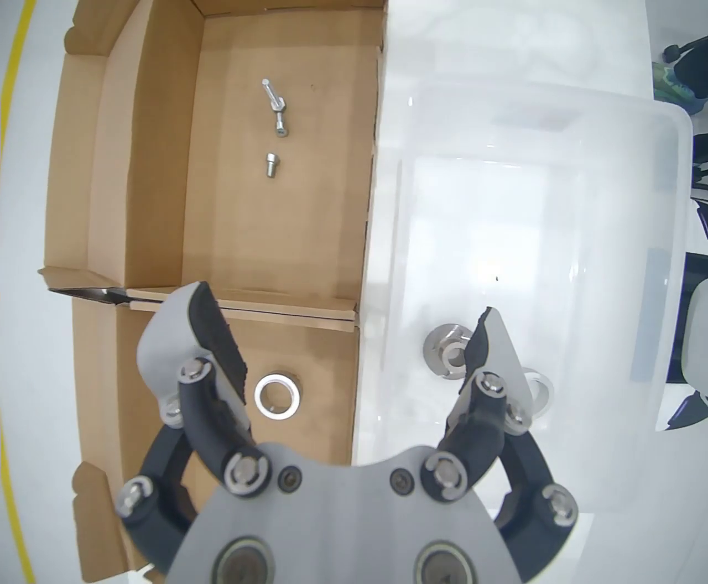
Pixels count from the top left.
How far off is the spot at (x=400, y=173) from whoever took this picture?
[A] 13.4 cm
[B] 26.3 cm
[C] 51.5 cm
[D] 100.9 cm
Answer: [B] 26.3 cm
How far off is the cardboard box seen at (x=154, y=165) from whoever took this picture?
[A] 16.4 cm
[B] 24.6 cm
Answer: [B] 24.6 cm
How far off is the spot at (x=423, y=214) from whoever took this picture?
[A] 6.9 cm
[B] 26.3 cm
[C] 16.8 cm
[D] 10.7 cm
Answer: [B] 26.3 cm
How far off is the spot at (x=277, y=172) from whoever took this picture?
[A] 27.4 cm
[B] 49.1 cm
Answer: [A] 27.4 cm
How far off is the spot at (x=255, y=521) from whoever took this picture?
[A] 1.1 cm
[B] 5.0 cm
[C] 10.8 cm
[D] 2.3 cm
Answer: [B] 5.0 cm
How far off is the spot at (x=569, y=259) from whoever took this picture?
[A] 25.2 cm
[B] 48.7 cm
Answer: [A] 25.2 cm
